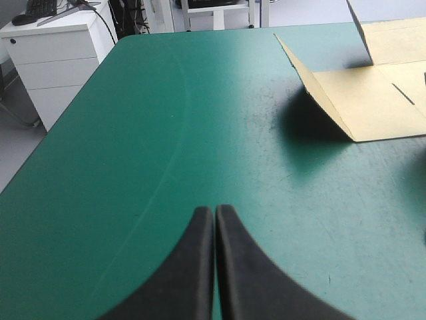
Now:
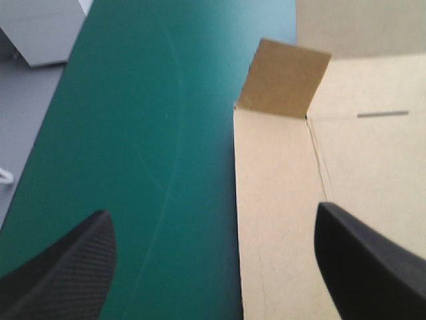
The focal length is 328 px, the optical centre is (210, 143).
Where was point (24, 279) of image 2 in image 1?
on the gripper
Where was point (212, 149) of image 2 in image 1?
[212, 141]
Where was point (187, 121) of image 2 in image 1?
[191, 122]
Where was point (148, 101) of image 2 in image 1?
[157, 108]
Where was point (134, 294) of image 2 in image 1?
[121, 250]
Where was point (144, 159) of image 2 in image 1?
[148, 146]
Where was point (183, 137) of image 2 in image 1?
[186, 132]
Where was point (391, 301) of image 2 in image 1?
on the gripper
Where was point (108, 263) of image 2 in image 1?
on the gripper
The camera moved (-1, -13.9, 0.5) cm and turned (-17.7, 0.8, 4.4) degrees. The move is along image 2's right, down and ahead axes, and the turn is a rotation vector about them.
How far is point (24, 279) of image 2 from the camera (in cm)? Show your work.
In image 1: it moves with the camera, so can't triangulate
Depth ≈ 7.5 cm
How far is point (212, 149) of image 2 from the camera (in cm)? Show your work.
In image 1: (212, 141)
Lens distortion: small
Without the rotation = (212, 141) rotated by (17.7, -0.8, -4.4) degrees = (203, 36)
Disparity in y = 36 - 149 = -113 px
Pixels from centre = 36 - 143 = -107 px
Depth = (focal length · move down - pixels from centre · move ahead) / disparity = (328 · (-13.9) - (-107) · 0.5) / (-113) = (-4559.2 - (-53.5)) / (-113) = -4505.7 / (-113) = 39.9 cm
